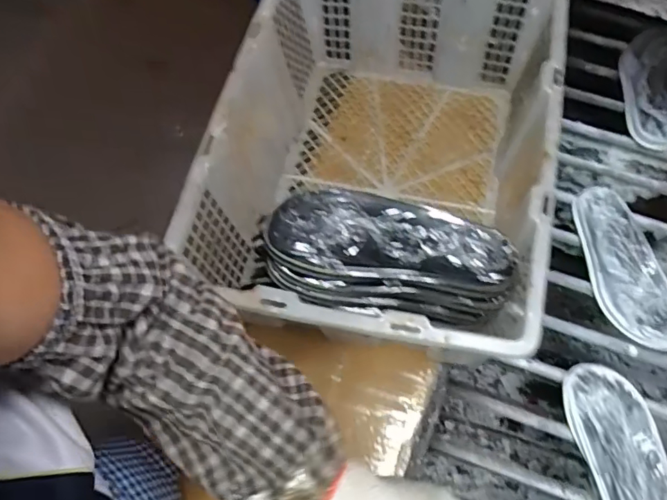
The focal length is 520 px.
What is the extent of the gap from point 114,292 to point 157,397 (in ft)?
0.30

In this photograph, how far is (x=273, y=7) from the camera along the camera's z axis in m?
0.65

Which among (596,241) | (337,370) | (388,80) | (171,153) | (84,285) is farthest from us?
(171,153)

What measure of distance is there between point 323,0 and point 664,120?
1.768 ft

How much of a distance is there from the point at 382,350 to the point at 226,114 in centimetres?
31.1

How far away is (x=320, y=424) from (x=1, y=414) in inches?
7.55

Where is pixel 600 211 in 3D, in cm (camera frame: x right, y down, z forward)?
(38.0, -5.5, 70.7)

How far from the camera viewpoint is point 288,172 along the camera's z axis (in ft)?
2.39

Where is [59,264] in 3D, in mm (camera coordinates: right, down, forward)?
(-145, 8, 291)

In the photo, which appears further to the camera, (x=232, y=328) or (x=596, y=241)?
(x=596, y=241)

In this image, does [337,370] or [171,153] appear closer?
[337,370]

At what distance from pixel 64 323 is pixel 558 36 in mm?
585

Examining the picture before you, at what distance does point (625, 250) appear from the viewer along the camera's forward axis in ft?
2.19

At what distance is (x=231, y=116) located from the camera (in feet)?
1.86

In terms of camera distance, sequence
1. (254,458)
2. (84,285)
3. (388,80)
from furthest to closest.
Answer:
(388,80) → (254,458) → (84,285)

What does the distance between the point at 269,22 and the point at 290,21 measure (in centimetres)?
5.6

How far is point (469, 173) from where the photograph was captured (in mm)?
701

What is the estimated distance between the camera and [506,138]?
0.69 metres

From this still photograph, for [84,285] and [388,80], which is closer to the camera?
[84,285]

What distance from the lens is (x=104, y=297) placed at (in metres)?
0.32

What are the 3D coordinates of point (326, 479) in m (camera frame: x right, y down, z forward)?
(-0.005, 0.160, 0.355)

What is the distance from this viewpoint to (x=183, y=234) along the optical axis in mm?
521

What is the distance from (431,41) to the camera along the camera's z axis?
0.73 m
